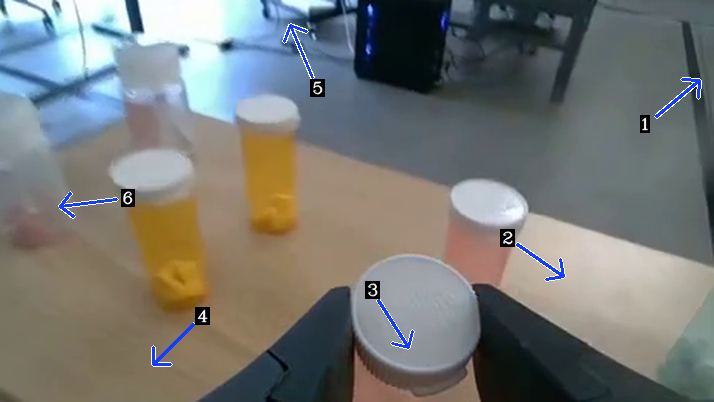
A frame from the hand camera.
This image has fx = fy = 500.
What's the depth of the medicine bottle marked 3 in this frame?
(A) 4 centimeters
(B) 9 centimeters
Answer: B
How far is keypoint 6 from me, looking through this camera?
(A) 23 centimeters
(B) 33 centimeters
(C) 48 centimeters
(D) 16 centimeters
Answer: A
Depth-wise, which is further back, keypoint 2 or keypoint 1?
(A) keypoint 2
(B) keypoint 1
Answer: B
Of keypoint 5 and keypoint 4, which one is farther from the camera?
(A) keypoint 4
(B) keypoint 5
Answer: B
